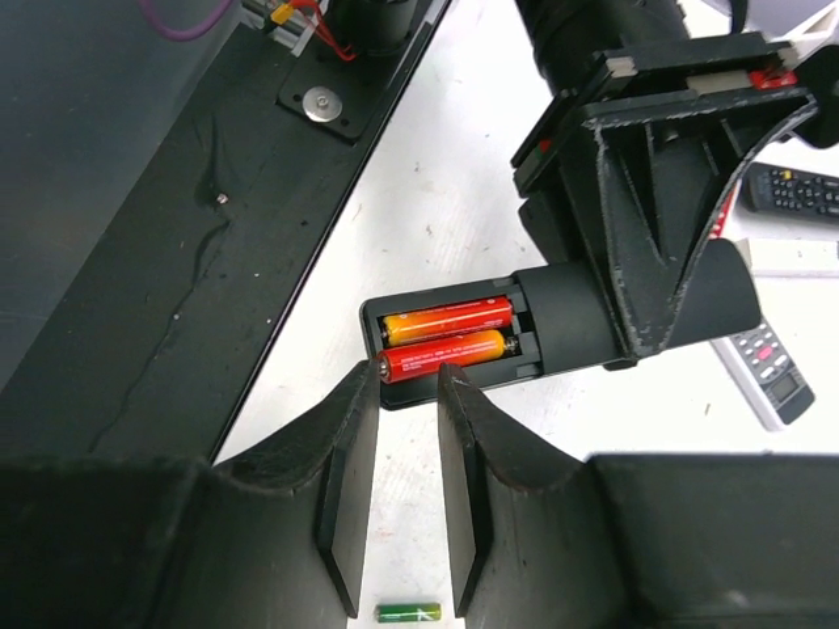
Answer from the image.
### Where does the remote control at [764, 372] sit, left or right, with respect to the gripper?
Right

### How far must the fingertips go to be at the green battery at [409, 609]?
26.9 cm

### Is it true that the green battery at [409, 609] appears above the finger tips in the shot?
No

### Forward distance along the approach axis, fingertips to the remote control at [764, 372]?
16.0 cm

